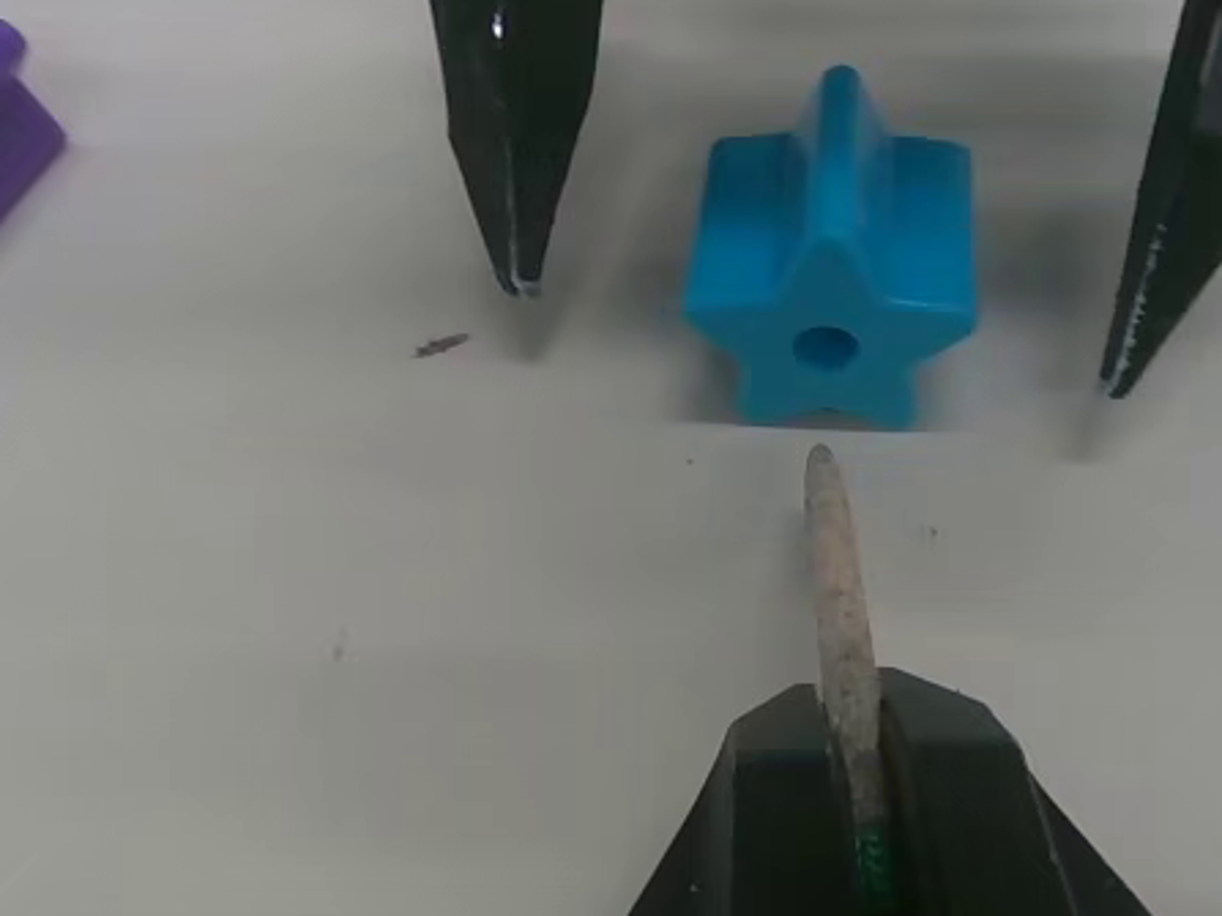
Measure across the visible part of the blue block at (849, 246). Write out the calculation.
Physical size ≈ 3.2 cm
Endpoints: (692, 238), (974, 254)
Size in pixels = √((974 - 692)² + (254 - 238)²) = 282 px
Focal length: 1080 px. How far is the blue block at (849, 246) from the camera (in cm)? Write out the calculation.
Distance = focal length · physical size / size in pixels = 1080 · 3.2 / 282 = 12.3 cm
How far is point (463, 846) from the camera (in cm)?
10.9
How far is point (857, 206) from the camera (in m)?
0.114
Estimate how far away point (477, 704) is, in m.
0.118
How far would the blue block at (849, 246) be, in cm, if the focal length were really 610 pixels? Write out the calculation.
Distance = focal length · physical size / size in pixels = 610 · 3.2 / 282 = 6.9 cm
